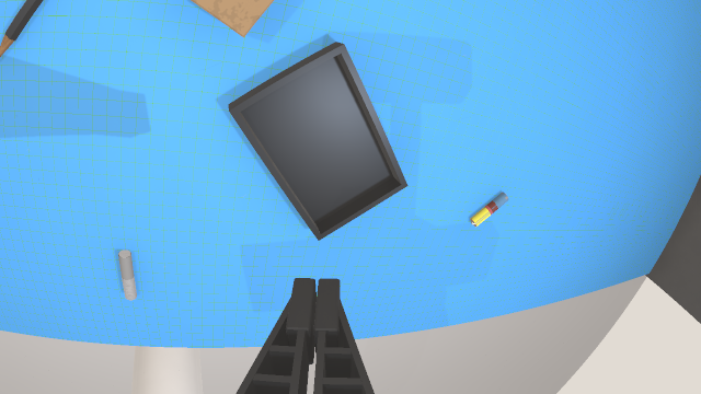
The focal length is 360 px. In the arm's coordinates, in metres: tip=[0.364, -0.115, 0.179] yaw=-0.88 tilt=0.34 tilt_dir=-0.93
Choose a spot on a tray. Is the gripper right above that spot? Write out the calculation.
Tray: at (321, 139)
Spot straight below the gripper: (267, 160)
Offset right in the picture ~ 0.040 m
Offset up in the picture ~ 0.005 m
Picture right, in the arm's axes = (cos(yaw), sin(yaw)) = (cos(-0.88), sin(-0.88)) = (0.637, -0.771)
Picture up, in the arm's axes = (-sin(yaw), cos(yaw)) = (0.771, 0.637)
Move = offset right * picture right + offset up * picture up = 0.040 * (0.637, -0.771) + 0.005 * (0.771, 0.637) = (0.029, -0.028) m
Target = tip + move = (0.364, -0.115) + (0.029, -0.028) = (0.393, -0.143) m
Length of the move = sqrt(0.029**2 + (-0.028)**2) = 0.040 m
Lined up (within 0.02 m)? 0.040 >= 0.02, so no
